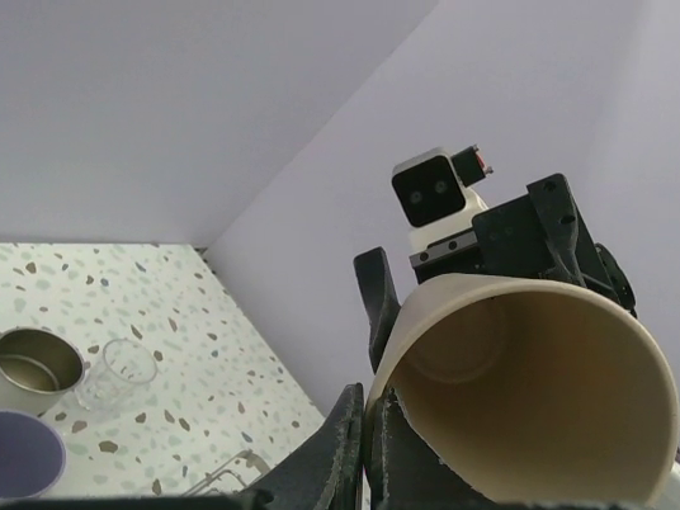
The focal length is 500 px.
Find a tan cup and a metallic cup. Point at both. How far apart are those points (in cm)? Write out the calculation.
Tan cup: at (534, 386), depth ≈ 19.5 cm
Metallic cup: at (37, 367), depth ≈ 49.7 cm
Gap in the image plane ≈ 42.5 cm
Depth gap = 49.7 - 19.5 = 30.2 cm
Straight-line distance = √(gap in the image plane² + depth gap²) = √(42.5² + 30.2²) = 52.1 cm
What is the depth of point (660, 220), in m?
0.774
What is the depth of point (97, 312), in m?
0.662
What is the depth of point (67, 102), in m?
0.525
